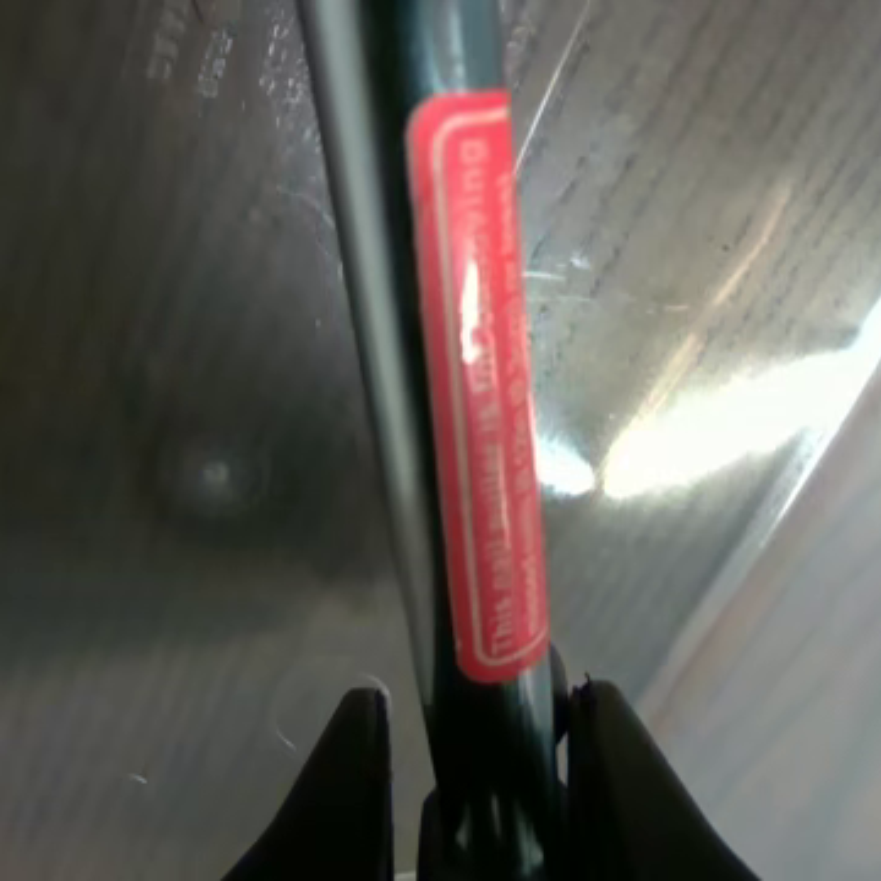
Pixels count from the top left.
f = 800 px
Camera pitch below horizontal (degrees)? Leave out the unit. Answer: 63
